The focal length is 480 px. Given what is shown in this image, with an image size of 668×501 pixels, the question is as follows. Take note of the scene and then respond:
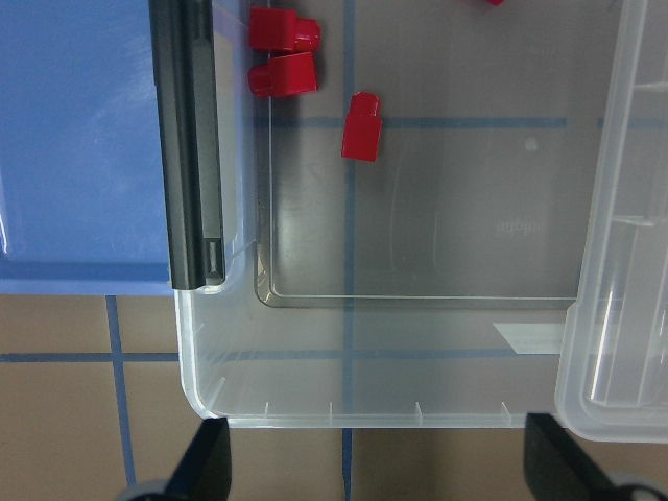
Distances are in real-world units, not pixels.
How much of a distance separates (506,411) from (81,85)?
1.470 feet

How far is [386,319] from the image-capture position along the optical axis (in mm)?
498

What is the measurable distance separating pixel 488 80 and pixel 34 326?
0.509 metres

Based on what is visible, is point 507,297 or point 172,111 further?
point 507,297

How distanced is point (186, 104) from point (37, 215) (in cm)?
27.5

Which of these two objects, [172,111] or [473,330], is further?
[473,330]

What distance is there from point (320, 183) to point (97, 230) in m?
0.221

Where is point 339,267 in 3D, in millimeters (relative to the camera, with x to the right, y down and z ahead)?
(3, 15, 484)

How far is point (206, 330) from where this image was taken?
1.111 ft

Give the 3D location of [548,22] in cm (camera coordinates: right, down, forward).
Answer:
(19.1, -20.7, 43.5)

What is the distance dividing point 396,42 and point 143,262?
12.50 inches

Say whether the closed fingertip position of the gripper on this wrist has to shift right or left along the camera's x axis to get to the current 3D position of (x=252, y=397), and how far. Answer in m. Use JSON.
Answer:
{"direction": "left", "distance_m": 0.074}

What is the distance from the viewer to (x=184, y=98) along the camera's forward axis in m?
0.281

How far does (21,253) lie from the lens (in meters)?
0.471

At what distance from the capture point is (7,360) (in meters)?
0.503

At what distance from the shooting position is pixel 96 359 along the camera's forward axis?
1.658ft

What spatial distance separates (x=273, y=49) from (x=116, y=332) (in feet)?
1.052

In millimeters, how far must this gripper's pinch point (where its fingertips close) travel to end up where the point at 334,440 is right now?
406

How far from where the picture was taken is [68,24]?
424mm

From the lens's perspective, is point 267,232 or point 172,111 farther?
point 267,232

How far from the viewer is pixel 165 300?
1.610 feet

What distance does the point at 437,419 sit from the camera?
333mm

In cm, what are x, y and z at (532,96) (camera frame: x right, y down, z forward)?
(18.2, -14.5, 45.0)

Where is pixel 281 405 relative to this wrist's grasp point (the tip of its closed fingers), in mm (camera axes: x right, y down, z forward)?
(-52, 52, 185)

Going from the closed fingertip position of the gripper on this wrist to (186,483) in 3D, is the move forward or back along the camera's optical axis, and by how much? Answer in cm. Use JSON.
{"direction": "back", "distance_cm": 4.9}

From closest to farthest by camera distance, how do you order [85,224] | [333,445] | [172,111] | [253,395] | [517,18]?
[172,111] → [253,395] → [517,18] → [85,224] → [333,445]

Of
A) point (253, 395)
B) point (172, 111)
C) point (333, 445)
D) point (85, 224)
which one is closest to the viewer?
point (172, 111)
